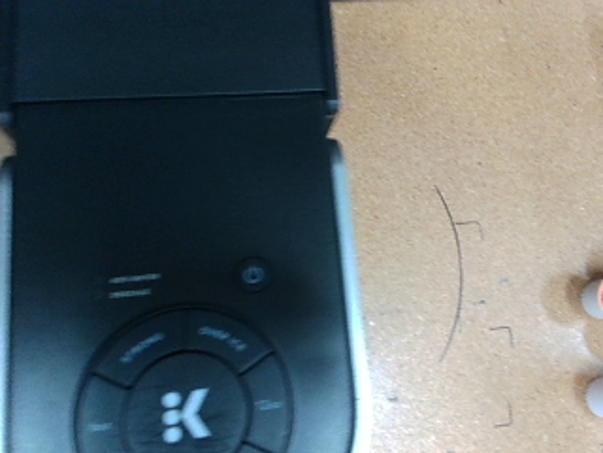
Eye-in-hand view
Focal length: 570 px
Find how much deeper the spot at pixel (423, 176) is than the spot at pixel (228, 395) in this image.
35.2cm
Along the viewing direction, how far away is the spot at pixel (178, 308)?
19.1cm
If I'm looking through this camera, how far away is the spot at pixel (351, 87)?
54.6cm
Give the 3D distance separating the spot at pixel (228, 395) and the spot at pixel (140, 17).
13.6cm
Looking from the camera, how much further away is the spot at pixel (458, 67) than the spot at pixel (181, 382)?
37.9cm
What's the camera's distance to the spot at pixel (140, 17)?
21.0cm
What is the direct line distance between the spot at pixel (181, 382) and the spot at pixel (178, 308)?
2.3cm
